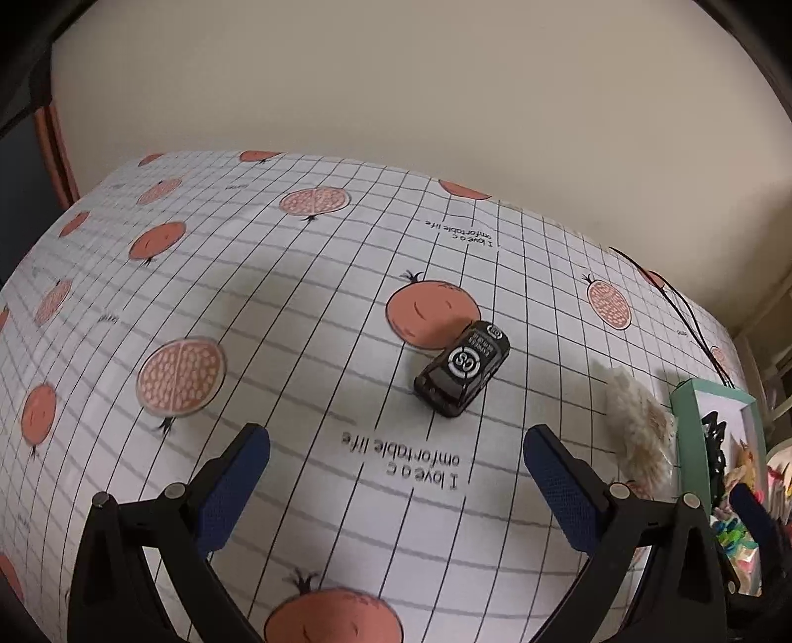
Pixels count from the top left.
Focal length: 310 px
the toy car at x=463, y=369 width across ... 1 inch
